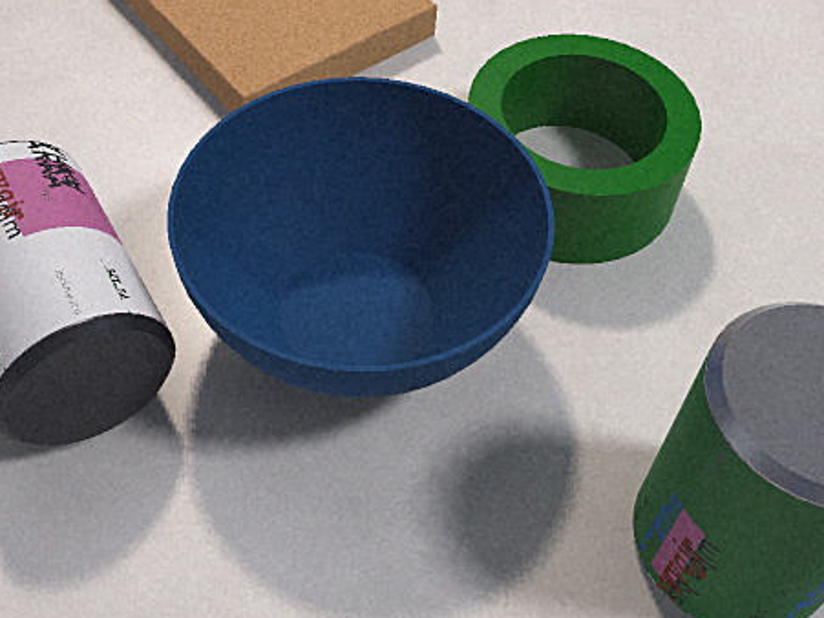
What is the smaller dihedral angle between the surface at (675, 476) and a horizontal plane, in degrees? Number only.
90
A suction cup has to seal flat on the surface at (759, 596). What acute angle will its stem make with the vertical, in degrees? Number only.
90
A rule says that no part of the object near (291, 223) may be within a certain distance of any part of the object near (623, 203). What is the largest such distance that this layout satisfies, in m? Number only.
0.009
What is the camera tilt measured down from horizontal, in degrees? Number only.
54
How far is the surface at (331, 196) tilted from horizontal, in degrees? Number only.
52
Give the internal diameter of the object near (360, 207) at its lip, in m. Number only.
0.147
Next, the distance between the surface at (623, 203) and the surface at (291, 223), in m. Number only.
0.147
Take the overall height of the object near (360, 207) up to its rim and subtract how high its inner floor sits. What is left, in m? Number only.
0.071
